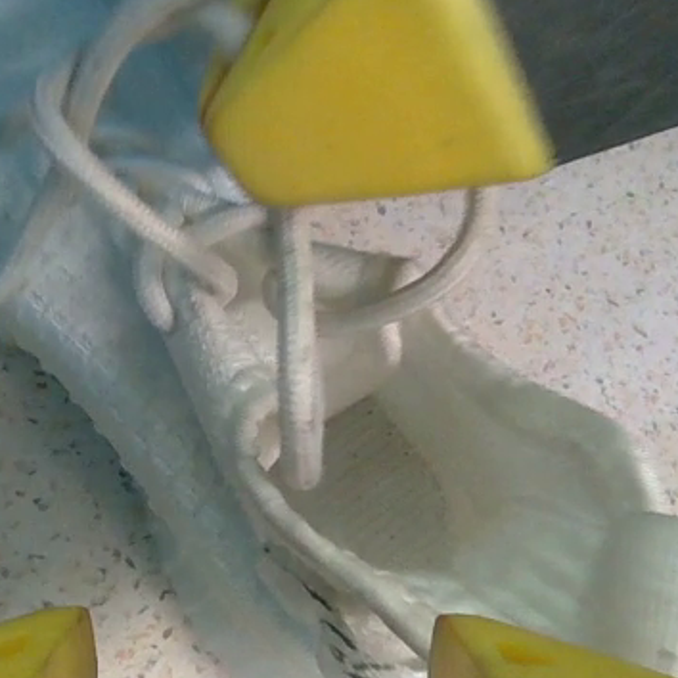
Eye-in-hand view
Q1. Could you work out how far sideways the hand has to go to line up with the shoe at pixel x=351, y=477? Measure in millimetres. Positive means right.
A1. +22

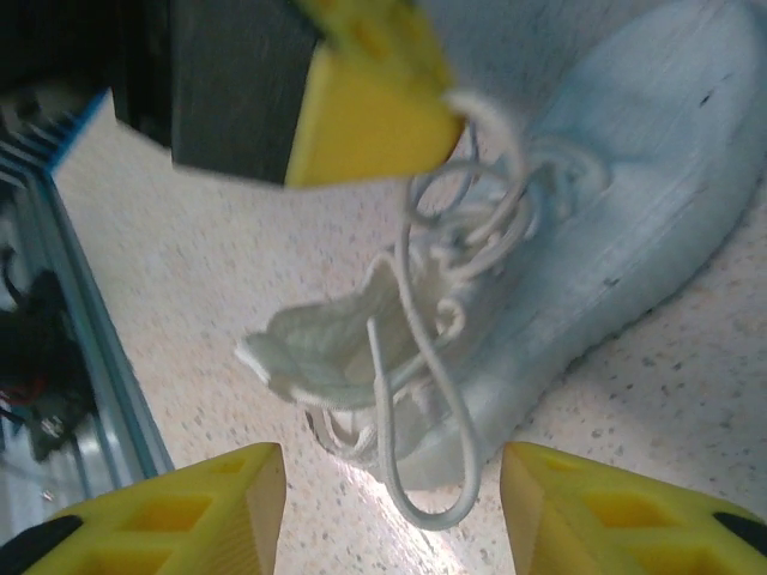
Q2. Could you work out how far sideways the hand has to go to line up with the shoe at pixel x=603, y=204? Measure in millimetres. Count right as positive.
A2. +81

